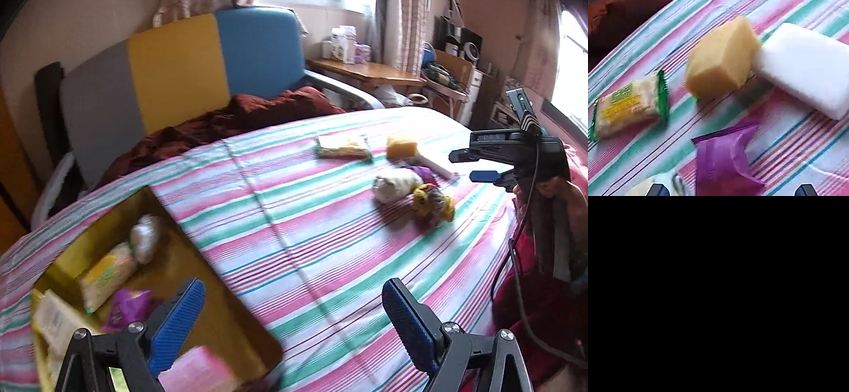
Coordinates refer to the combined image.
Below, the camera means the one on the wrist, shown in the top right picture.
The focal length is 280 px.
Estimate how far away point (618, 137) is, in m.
0.296
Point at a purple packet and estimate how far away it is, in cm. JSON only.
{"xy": [724, 166], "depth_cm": 18.6}
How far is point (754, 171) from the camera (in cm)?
20.9
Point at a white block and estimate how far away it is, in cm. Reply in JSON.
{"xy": [815, 70], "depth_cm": 20.7}
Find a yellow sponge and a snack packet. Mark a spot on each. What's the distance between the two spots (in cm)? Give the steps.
Yellow sponge: pixel (722, 66), depth ≈ 21.5 cm
Snack packet: pixel (629, 109), depth ≈ 28.3 cm
Gap across the image ≈ 10.6 cm
Depth gap = 28.3 - 21.5 = 6.8 cm
Distance = √(gap across the image² + depth gap²) = √(10.6² + 6.8²) = 12.6 cm
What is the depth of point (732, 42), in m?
0.220
